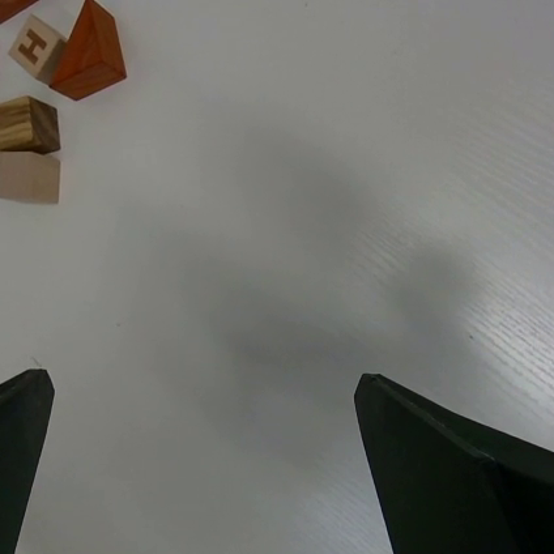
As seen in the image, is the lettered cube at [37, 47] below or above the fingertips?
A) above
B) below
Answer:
A)
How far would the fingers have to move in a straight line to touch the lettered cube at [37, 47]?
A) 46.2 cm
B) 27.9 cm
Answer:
B)
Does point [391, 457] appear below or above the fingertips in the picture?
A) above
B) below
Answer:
B)
